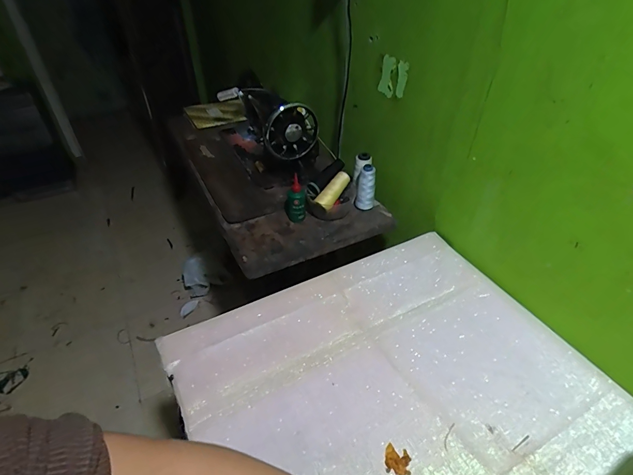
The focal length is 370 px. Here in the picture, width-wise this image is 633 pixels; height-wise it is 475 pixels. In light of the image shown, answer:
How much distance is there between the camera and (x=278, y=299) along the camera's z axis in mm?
699

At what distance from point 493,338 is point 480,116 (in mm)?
381

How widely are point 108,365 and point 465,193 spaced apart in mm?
1423

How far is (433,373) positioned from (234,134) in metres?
0.904

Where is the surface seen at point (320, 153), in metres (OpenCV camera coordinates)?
(0.010, -0.220, 0.975)

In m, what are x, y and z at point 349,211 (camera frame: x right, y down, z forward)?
(0.080, -0.062, 0.902)

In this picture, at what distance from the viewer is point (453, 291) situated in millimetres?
714

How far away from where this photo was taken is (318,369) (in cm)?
60.5

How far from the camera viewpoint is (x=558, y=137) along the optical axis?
54.1 centimetres

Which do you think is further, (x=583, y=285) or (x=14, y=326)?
(x=14, y=326)

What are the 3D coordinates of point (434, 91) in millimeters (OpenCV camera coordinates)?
(231, -284, 727)

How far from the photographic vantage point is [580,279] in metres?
0.581

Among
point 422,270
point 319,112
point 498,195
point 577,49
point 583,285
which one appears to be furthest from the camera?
point 319,112

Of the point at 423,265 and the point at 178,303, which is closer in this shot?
the point at 423,265

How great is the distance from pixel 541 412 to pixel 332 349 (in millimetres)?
322

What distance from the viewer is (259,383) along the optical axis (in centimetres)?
58.5

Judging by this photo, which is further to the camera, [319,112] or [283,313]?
[319,112]

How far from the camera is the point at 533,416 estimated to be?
540mm

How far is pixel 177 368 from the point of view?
601 mm

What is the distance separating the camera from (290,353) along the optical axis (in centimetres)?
62.2

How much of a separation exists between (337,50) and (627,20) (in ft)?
1.973

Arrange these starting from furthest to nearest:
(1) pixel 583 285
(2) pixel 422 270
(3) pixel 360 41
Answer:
(3) pixel 360 41 > (2) pixel 422 270 > (1) pixel 583 285

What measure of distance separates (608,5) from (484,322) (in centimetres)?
48.3
